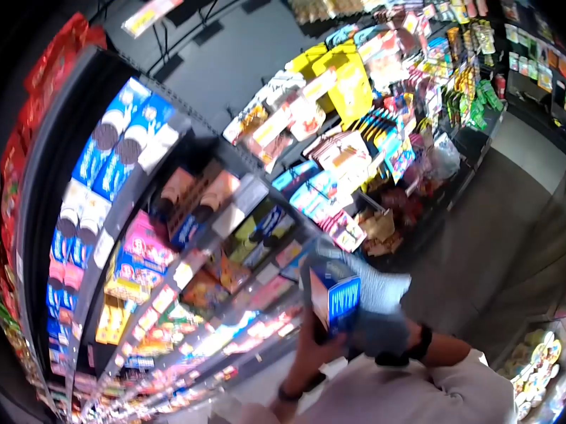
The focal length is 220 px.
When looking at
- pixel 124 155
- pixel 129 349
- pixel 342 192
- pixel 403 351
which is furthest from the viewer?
pixel 342 192

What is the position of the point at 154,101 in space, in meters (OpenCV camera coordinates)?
(-0.217, -0.193, 0.289)

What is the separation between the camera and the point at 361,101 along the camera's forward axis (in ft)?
2.091

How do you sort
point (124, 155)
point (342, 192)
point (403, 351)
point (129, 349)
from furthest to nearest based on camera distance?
point (342, 192) > point (129, 349) > point (124, 155) > point (403, 351)

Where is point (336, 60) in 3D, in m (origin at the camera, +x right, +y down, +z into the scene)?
(0.163, -0.469, 0.535)

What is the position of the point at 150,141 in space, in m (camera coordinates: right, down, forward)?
(-0.232, -0.129, 0.318)

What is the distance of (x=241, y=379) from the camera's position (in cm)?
153.8

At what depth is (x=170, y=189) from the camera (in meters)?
0.505

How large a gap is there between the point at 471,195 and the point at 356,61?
1.275m

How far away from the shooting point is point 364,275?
258 mm

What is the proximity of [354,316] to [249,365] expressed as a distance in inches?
62.77

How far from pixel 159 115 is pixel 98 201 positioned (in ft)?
0.668

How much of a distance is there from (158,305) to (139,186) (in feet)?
1.205

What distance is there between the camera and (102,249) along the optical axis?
0.341m

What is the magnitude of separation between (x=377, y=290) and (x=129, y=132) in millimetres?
460

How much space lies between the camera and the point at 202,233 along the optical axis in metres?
0.483

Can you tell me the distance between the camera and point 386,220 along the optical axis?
1.215 metres

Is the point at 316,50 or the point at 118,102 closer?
the point at 118,102

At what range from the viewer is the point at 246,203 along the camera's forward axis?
0.466 m

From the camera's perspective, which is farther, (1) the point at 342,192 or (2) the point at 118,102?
(1) the point at 342,192

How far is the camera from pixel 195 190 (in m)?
0.489

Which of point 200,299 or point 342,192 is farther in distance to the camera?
point 342,192

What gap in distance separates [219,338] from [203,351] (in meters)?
0.143
